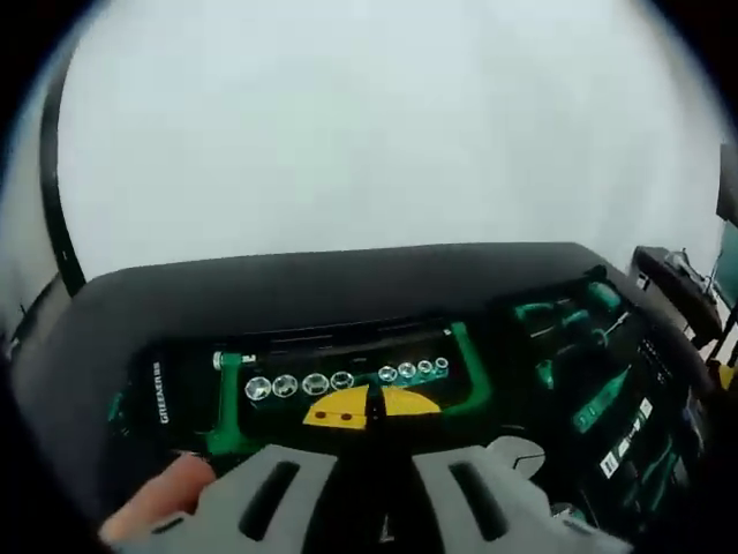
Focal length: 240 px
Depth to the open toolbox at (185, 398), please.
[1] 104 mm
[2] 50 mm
1
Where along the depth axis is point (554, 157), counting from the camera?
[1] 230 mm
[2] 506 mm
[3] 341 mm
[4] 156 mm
3
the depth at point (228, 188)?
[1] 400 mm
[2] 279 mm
2
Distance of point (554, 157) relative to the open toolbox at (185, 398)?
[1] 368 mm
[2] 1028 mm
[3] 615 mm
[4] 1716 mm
3
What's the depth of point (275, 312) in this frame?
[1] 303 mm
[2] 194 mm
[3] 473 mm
2
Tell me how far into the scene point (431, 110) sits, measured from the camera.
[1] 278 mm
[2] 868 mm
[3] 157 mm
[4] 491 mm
1
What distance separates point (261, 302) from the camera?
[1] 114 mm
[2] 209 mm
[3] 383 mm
2
